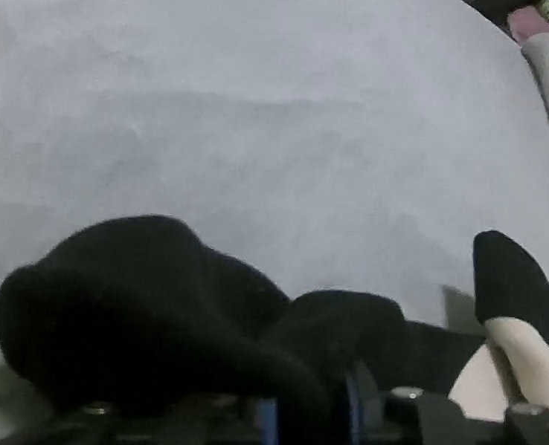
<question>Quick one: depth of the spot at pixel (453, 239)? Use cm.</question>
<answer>37.6 centimetres</answer>
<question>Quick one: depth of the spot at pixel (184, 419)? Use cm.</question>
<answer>9.2 centimetres</answer>
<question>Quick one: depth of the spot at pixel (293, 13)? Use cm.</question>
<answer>50.6 centimetres</answer>
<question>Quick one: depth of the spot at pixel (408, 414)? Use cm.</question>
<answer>9.6 centimetres</answer>
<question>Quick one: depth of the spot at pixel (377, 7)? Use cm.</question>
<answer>70.6 centimetres</answer>
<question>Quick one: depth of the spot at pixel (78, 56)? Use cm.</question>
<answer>28.1 centimetres</answer>
